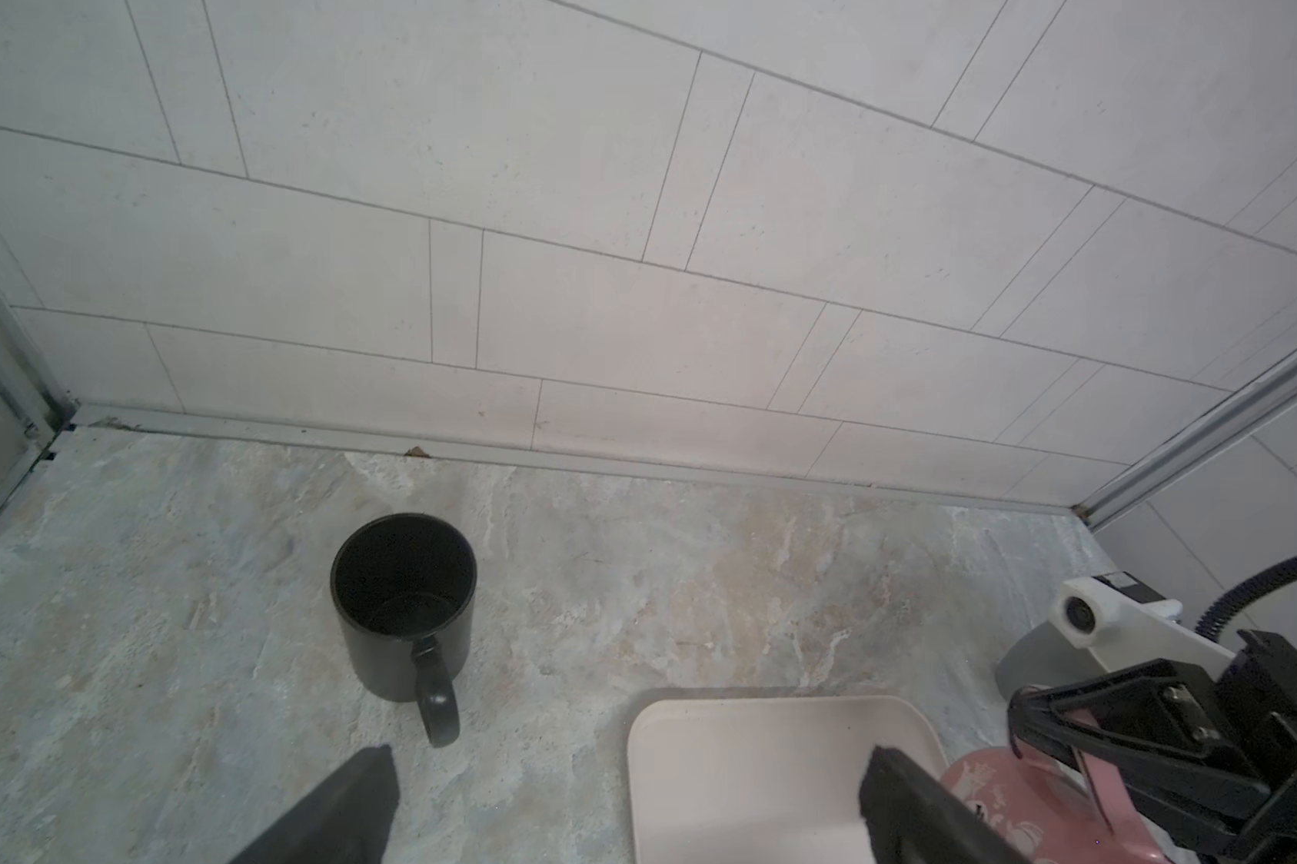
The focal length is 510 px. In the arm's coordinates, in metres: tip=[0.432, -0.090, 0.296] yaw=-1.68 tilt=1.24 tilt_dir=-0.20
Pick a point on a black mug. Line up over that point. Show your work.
Black mug: at (405, 564)
Where the gripper would land: below the image
Offset right in the image ≈ -0.096 m
Offset up in the image ≈ 0.180 m
Image right, in the arm's axes = (cos(yaw), sin(yaw)) = (cos(-1.68), sin(-1.68)) = (-0.109, -0.994)
Image up, in the arm's axes = (-sin(yaw), cos(yaw)) = (0.994, -0.109)
Move = offset right × image right + offset up × image up = -0.096 × (-0.109, -0.994) + 0.180 × (0.994, -0.109) = (0.189, 0.076) m
Target = tip + move = (0.432, -0.090) + (0.189, 0.076) = (0.621, -0.014) m
Distance to move = √(0.189² + 0.076²) = 0.204 m
Lined up before moving (within 0.02 m)? 0.204 ≥ 0.02, so no
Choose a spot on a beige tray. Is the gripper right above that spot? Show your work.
Beige tray: at (743, 772)
Where the gripper would land: below the image
Offset right in the image ≈ 0.167 m
Offset up in the image ≈ 0.087 m
Image right, in the arm's axes = (cos(yaw), sin(yaw)) = (cos(-1.68), sin(-1.68)) = (-0.109, -0.994)
Image up, in the arm's axes = (-sin(yaw), cos(yaw)) = (0.994, -0.109)
Move = offset right × image right + offset up × image up = 0.167 × (-0.109, -0.994) + 0.087 × (0.994, -0.109) = (0.068, -0.175) m
Target = tip + move = (0.432, -0.090) + (0.068, -0.175) = (0.500, -0.265) m
Distance to move = √(0.068² + (-0.175)²) = 0.188 m
Lined up (within 0.02 m)? 0.188 ≥ 0.02, so no
